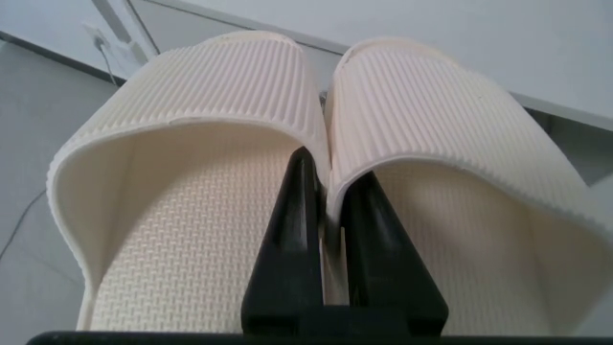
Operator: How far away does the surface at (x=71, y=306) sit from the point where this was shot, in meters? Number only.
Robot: 1.025
